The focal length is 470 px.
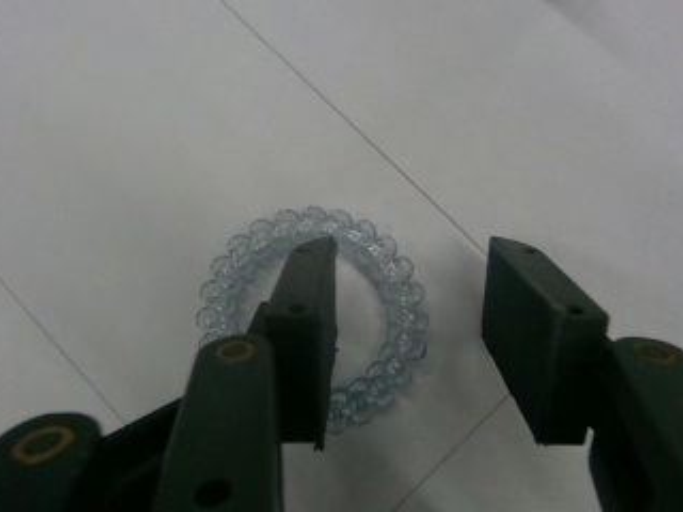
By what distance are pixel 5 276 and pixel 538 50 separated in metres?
0.151

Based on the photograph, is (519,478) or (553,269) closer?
(553,269)

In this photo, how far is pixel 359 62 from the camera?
0.401 feet

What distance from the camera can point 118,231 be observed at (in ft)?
0.402

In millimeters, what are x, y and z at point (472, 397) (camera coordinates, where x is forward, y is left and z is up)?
(111, -32, -35)

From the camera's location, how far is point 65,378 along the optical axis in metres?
0.120

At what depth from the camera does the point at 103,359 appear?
0.392ft

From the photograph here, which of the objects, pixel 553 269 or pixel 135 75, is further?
pixel 135 75

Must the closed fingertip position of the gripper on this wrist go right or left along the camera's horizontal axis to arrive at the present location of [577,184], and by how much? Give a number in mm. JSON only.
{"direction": "right", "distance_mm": 45}

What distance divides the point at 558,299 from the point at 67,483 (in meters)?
0.067

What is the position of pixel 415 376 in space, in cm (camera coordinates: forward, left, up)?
(11.3, -1.8, -3.0)

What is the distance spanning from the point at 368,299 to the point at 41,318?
8.3 cm

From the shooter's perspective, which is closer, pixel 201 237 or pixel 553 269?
pixel 553 269

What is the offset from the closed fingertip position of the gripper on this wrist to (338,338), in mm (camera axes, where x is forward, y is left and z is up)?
(3, 16, -14)

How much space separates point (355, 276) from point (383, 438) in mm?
40

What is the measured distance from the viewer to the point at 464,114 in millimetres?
119

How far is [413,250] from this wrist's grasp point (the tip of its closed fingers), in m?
0.009

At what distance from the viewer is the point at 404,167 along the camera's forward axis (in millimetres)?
119

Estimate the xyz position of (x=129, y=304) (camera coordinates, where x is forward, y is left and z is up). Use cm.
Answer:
(12.0, 5.3, -1.2)

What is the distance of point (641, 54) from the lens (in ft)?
0.384

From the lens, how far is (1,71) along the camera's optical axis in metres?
0.130

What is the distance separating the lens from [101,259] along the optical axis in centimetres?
12.2

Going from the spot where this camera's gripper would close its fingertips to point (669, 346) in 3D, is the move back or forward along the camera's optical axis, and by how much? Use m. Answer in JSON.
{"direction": "back", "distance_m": 0.046}

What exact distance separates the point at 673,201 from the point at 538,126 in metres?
0.039
